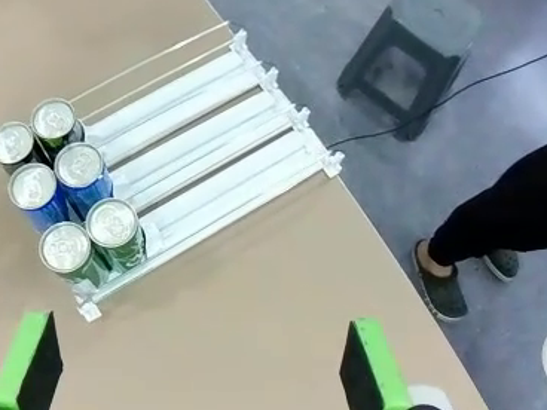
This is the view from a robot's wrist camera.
d(the person at (x=528, y=202), pixel (x=76, y=57)): 86 centimetres
the person at (x=528, y=202) camera distance: 98 centimetres
pixel (x=36, y=284)-pixel (x=333, y=43) closer to camera: pixel (x=36, y=284)
farthest of pixel (x=489, y=149) and pixel (x=518, y=205): pixel (x=489, y=149)
camera-to-pixel (x=303, y=76) distance: 182 centimetres
